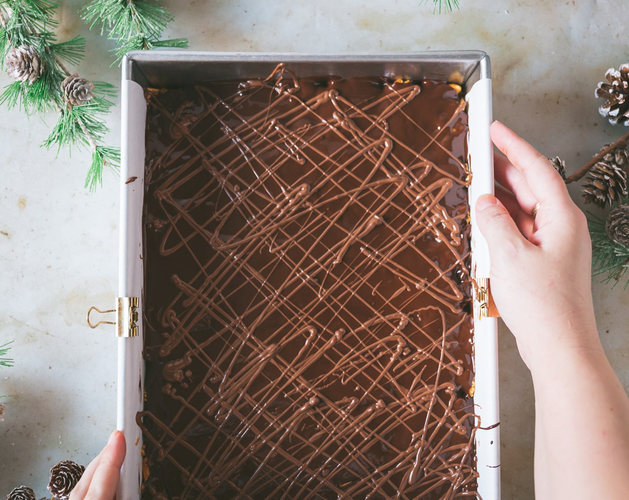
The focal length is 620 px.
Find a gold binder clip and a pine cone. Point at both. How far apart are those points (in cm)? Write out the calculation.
Gold binder clip: at (121, 316), depth ≈ 40.2 cm
Pine cone: at (24, 63), depth ≈ 44.6 cm
Gap in the image plane ≈ 19.7 cm
Depth gap = 44.6 - 40.2 = 4.4 cm
Total distance = sqrt(gap in the image plane^2 + depth gap^2) = sqrt(19.7^2 + 4.4^2) = 20.2 cm
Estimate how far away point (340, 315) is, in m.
0.44
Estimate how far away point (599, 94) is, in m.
0.48
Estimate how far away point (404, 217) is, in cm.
44.0
